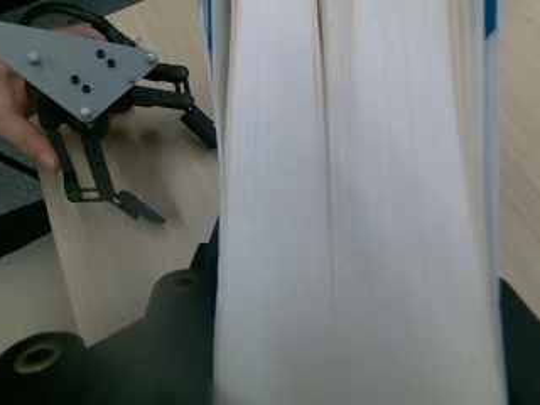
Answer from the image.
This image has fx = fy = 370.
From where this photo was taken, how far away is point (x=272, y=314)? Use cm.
Around 6.2 cm.
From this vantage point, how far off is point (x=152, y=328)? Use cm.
Around 6.7 cm.
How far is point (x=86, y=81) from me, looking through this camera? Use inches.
Around 8.3 in.
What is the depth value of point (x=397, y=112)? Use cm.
Around 6.6 cm.
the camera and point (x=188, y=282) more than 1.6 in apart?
Yes.
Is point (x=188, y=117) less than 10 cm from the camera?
No.
